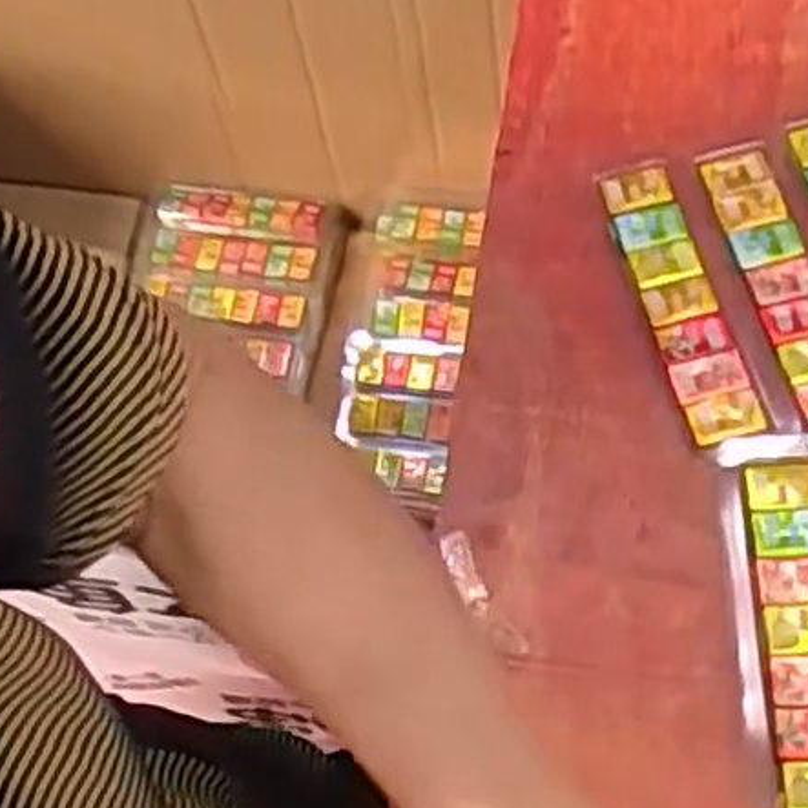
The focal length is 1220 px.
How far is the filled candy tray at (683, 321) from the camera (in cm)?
44.2
